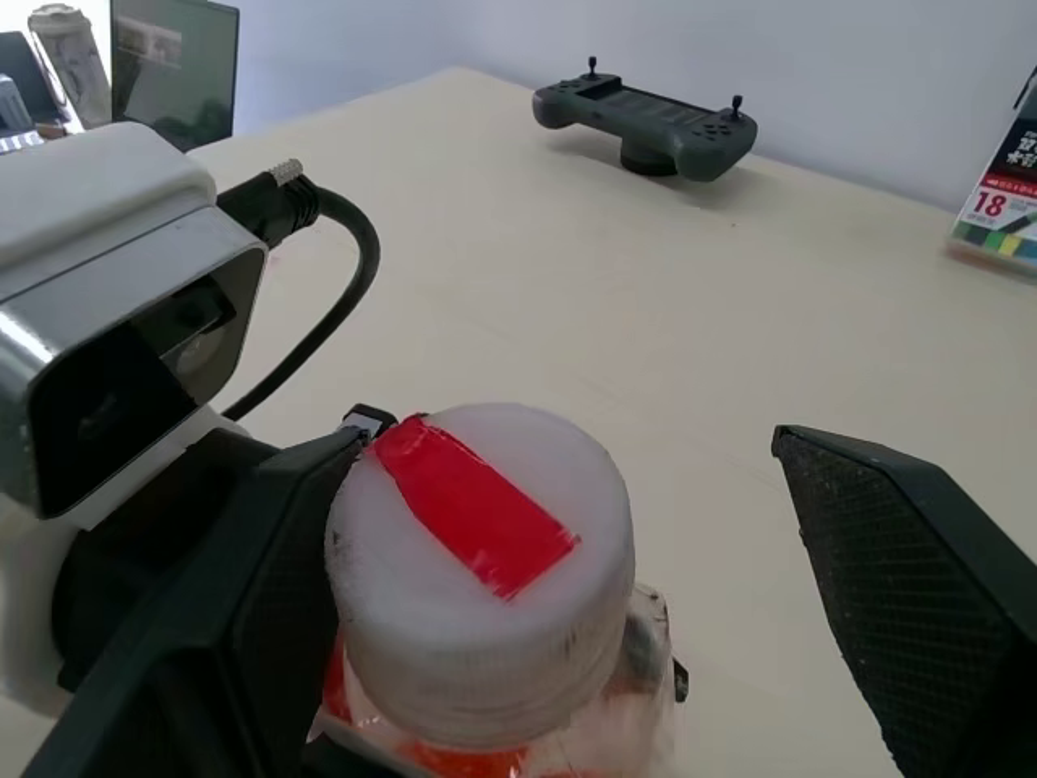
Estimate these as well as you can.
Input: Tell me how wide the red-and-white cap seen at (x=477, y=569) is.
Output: Approximately 1.5 inches.
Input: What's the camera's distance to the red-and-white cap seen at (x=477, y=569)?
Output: The depth is 3.1 inches.
